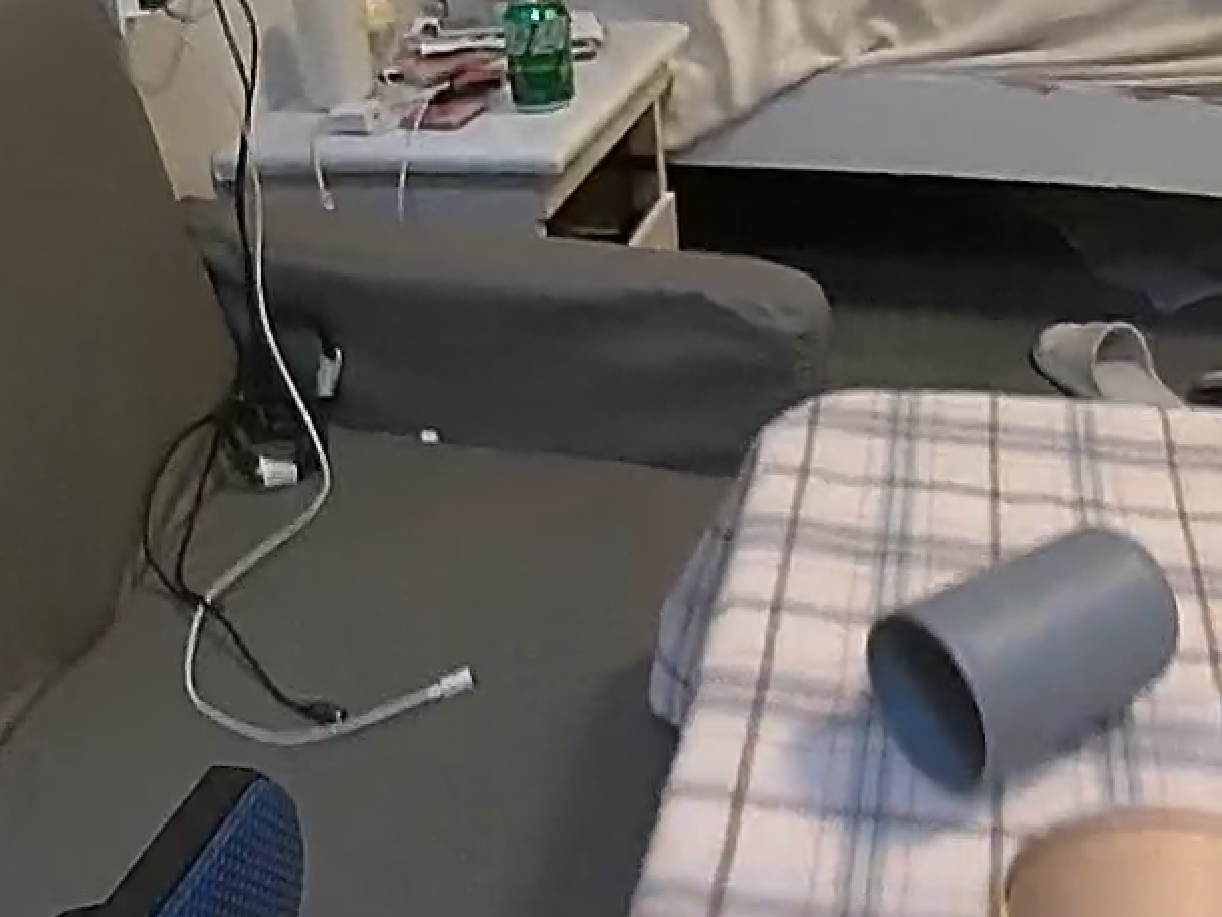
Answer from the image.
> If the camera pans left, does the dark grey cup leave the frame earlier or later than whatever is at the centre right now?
earlier
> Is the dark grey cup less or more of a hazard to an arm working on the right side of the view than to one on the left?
more
